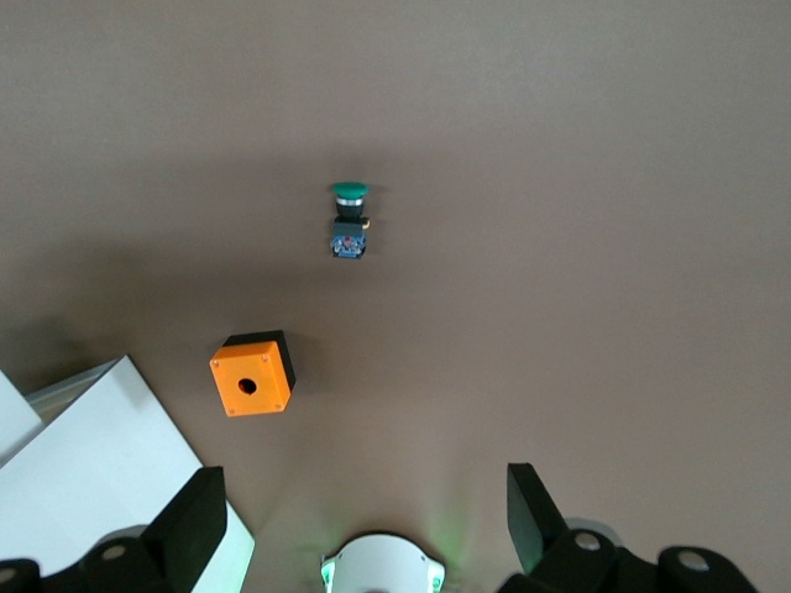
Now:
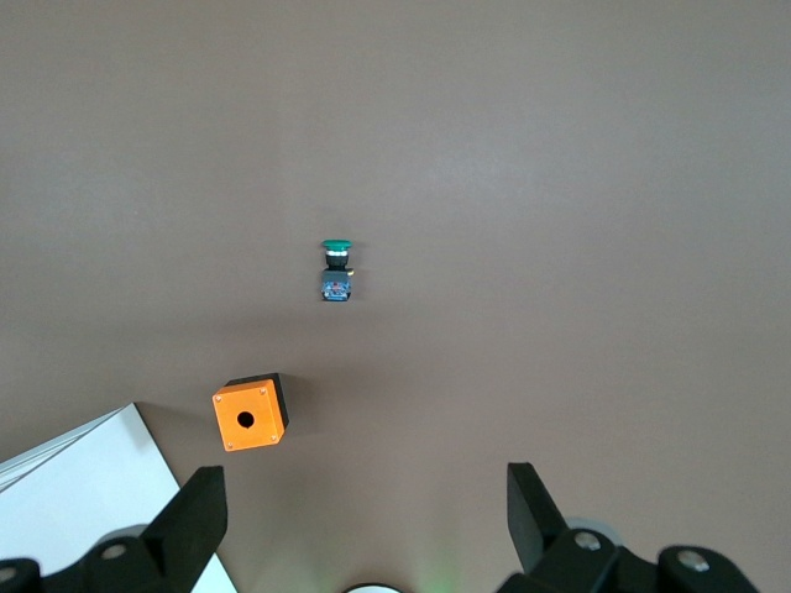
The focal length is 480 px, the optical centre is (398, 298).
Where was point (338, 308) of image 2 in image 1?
[350, 264]
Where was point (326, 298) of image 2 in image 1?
[337, 254]
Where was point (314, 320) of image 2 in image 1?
[323, 275]
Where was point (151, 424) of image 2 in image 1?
[148, 375]
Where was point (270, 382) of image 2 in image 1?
[273, 345]
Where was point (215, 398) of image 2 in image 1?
[213, 362]
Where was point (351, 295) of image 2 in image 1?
[366, 250]
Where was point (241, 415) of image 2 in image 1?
[242, 382]
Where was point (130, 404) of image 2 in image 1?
[123, 357]
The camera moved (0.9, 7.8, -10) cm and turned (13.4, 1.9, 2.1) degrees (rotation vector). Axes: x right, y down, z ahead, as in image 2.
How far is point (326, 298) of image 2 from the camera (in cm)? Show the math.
Match in image 1: (337, 254)
Lens distortion: small
Corrected for the turn = (337, 254) rotated by (-13.4, -1.9, -2.1) degrees = (321, 369)
Shift in y = 369 - 298 = 71 px
Pixels from centre = 369 - 298 = 71 px
Depth = (focal length × move down - pixels from centre × move ahead) / shift = (480 × 7.8 - 71 × (-10)) / 71 = (3744 - (-710)) / 71 = 4454 / 71 = 62.7 cm
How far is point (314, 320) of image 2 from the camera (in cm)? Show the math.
Match in image 1: (323, 275)
Lens distortion: small
Corrected for the turn = (323, 275) rotated by (-13.4, -1.9, -2.1) degrees = (306, 392)
Shift in y = 392 - 320 = 72 px
Pixels from centre = 392 - 298 = 94 px
Depth = (focal length × move down - pixels from centre × move ahead) / shift = (480 × 7.8 - 94 × (-10)) / 72 = (3744 - (-940)) / 72 = 4684 / 72 = 65.1 cm
